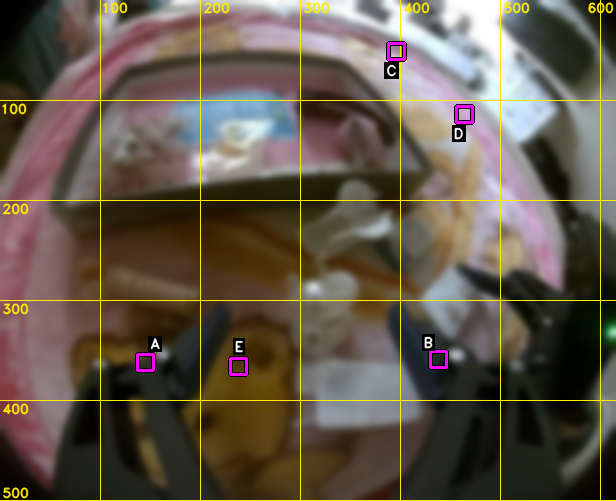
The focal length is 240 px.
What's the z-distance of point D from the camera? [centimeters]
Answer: 40.0
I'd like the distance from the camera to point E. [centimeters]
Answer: 11.3
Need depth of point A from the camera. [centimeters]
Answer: 6.1
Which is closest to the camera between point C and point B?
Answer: point B
